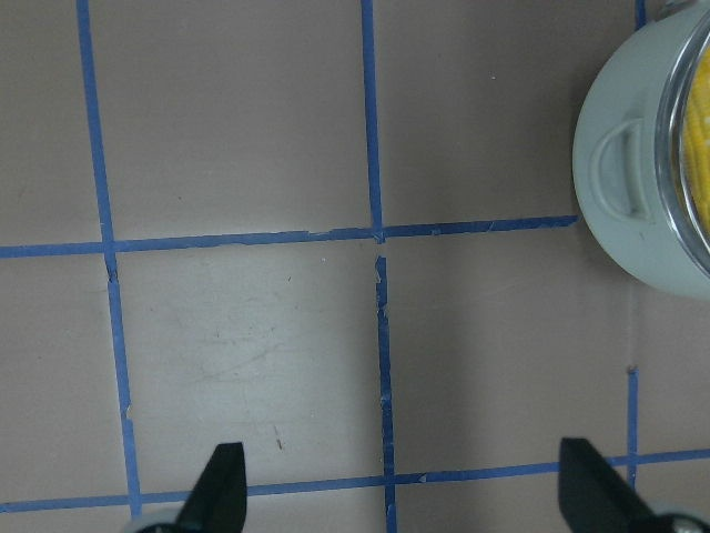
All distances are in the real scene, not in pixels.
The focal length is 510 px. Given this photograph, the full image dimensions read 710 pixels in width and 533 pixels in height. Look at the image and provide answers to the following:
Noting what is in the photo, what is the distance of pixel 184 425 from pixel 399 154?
0.320m

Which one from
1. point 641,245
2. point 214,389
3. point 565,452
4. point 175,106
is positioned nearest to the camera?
point 565,452

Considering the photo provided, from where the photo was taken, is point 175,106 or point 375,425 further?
point 375,425

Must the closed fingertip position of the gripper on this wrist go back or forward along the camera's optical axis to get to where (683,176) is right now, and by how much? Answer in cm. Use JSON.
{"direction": "forward", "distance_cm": 18.7}

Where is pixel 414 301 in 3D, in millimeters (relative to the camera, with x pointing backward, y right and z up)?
(-479, 52, -31)

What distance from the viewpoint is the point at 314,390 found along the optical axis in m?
0.484

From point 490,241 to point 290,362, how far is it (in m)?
0.218

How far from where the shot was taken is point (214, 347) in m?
0.474

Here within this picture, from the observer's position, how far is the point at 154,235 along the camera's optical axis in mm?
460

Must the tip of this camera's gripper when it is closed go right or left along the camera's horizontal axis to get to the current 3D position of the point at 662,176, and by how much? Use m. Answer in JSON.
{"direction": "right", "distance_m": 0.189}

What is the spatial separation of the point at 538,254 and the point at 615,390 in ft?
0.510

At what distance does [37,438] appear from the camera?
47.5 centimetres

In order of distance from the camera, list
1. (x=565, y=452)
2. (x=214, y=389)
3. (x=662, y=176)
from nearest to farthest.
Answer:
(x=565, y=452) < (x=662, y=176) < (x=214, y=389)

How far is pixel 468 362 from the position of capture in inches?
19.23

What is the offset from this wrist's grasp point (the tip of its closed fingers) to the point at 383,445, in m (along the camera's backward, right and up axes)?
(-0.333, 0.012, -0.112)

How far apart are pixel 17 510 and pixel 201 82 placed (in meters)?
0.433

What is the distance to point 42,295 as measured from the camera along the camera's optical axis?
46.1cm

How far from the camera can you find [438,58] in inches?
17.89

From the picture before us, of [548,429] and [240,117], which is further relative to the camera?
[548,429]

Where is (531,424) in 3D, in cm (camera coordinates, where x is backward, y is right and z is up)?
(-49.9, 16.9, -15.1)

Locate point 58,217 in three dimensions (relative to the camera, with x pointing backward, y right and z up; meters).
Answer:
(-0.453, -0.264, 0.045)

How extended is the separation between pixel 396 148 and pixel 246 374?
249 millimetres

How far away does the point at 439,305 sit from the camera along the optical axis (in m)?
0.481

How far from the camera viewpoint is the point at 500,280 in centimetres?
48.1

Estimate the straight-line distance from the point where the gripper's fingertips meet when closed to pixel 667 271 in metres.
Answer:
0.316

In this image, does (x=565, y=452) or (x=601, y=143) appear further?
(x=601, y=143)

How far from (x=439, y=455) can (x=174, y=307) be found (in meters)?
0.287
